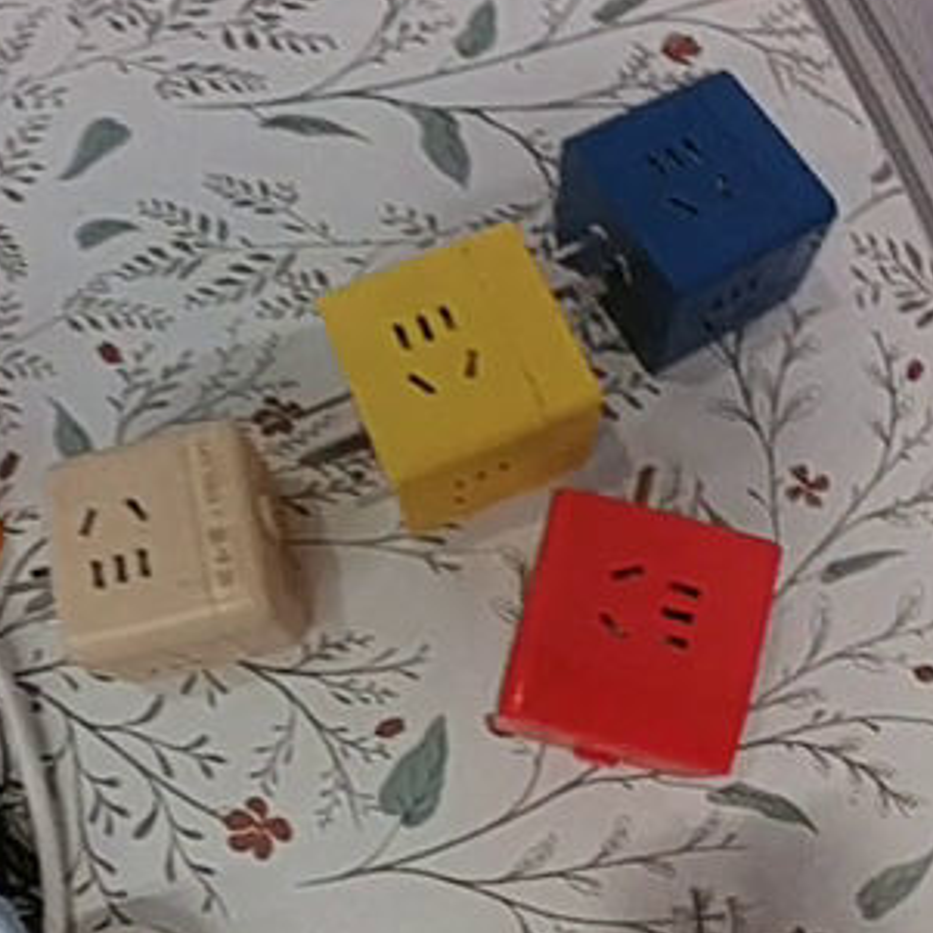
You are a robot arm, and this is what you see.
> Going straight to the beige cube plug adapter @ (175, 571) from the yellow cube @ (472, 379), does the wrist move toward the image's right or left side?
Left
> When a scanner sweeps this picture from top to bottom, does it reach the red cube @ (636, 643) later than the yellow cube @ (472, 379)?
Yes
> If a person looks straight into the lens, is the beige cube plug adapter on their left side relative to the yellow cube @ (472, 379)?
No
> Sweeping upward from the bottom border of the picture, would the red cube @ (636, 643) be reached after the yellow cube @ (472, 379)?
No
